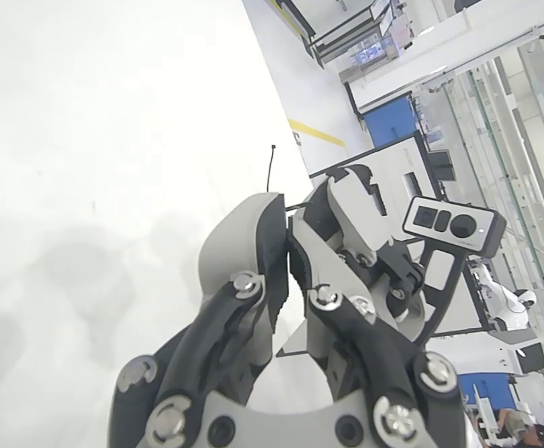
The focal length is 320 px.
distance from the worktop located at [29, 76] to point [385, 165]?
39.9 in
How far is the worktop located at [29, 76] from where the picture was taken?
7.6 in
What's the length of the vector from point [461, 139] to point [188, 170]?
198.2 in
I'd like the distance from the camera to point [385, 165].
40.7 in
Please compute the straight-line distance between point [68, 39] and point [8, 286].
7.1 in
